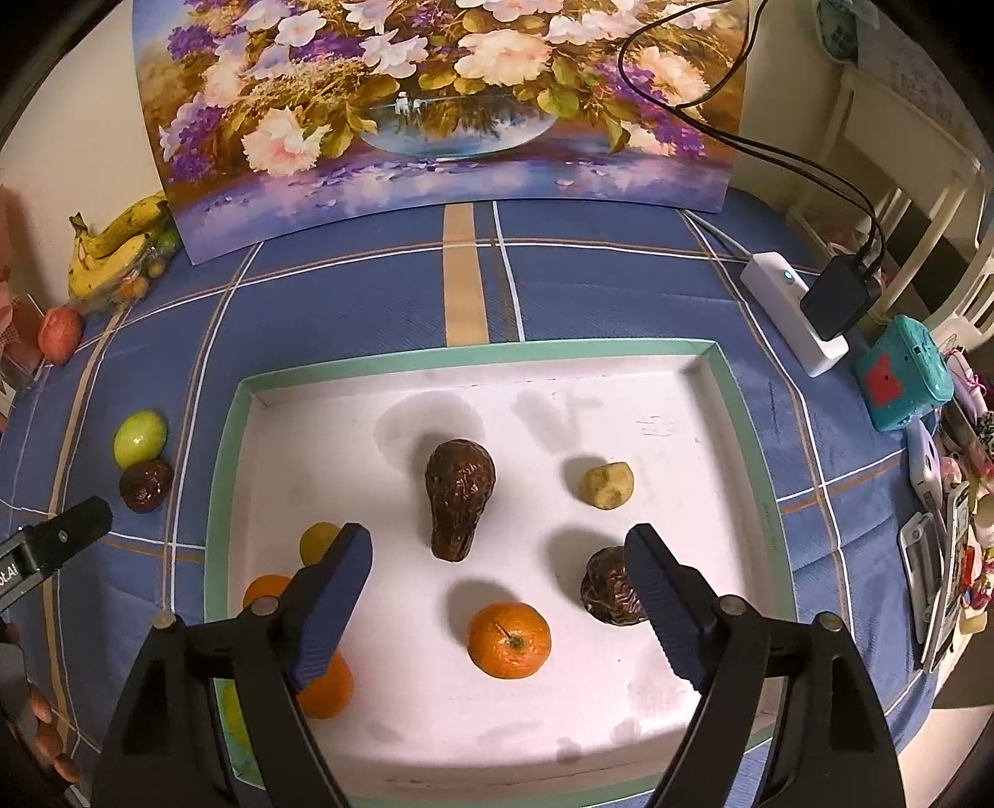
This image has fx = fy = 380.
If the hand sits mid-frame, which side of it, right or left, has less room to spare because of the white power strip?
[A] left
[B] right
[B]
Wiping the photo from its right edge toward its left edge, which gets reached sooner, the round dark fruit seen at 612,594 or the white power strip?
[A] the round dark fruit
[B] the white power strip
[B]
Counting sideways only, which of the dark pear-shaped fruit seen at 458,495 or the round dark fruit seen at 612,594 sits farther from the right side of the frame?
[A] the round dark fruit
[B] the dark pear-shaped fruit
[B]
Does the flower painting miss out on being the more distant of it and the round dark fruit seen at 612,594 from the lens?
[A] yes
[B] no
[B]
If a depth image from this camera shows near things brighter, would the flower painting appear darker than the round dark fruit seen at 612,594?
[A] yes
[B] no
[A]
